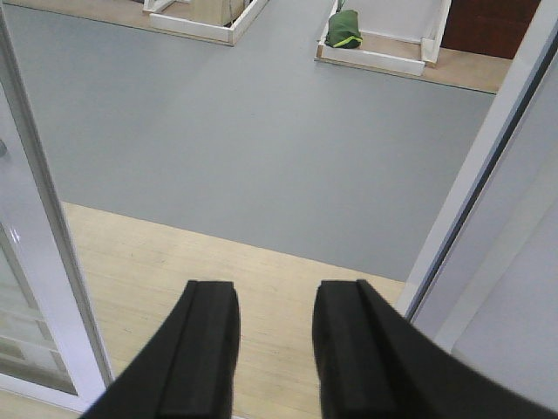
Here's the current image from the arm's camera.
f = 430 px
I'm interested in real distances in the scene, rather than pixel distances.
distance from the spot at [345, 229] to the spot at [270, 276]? 35 cm
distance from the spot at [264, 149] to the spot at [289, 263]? 61 cm
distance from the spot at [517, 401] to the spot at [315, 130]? 194 cm
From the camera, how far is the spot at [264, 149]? 183 cm
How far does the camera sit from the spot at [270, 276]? 134 cm
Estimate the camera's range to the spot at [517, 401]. 7 cm
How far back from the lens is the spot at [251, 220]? 151 cm
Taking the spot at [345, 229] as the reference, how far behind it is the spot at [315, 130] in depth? 45 cm
